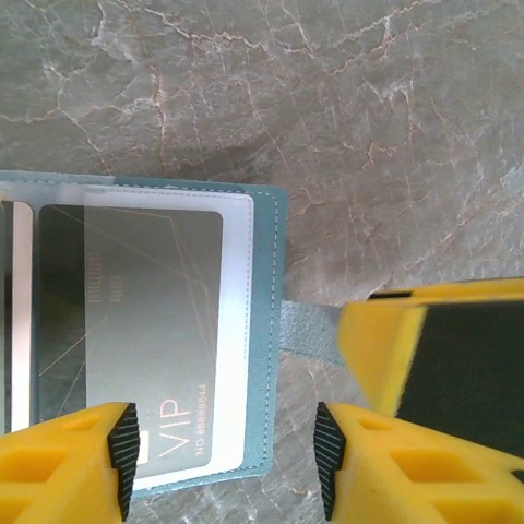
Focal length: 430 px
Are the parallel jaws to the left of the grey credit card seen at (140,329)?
No

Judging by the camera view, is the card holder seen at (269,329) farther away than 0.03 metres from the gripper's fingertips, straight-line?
Yes

